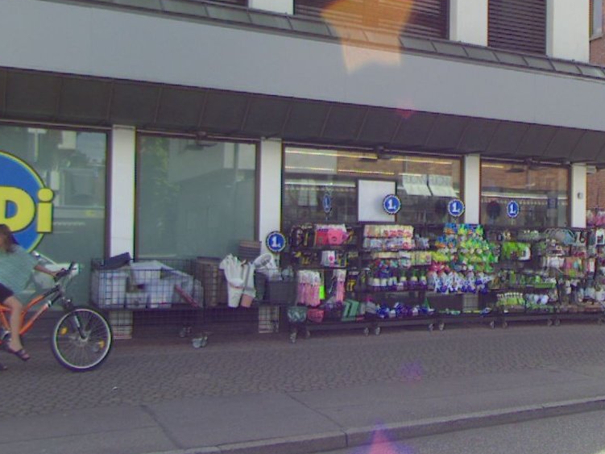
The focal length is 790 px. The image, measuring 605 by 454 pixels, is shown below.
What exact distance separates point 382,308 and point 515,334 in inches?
73.4

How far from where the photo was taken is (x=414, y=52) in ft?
34.7

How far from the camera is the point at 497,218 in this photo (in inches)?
481

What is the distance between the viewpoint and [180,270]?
1005 centimetres

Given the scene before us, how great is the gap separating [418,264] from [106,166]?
441 centimetres

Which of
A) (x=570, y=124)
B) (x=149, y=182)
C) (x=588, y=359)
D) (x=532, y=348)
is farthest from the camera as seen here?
(x=570, y=124)

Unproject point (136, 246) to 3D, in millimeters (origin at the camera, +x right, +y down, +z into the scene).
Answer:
(-2040, 238, 10307)

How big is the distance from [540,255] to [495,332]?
2.20 metres

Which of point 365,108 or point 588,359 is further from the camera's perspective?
point 365,108

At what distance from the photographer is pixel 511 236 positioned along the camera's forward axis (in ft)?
39.6

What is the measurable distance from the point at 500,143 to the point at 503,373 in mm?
4348

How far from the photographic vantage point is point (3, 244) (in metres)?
8.23

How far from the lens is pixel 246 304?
423 inches

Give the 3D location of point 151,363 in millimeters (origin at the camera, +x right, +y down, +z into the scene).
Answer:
(-1522, 1350, 8456)

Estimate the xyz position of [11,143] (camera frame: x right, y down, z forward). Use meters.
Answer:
(-3.34, -0.94, 9.78)

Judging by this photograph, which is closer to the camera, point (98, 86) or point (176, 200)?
point (98, 86)

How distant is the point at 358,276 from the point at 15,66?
4866mm

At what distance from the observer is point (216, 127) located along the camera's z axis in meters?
10.6

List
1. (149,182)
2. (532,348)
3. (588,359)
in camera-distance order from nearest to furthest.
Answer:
(588,359), (532,348), (149,182)

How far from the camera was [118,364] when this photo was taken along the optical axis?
8466 millimetres

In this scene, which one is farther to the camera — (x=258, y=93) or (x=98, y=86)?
(x=258, y=93)

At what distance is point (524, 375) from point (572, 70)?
18.3 feet

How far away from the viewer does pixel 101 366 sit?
8.36 meters
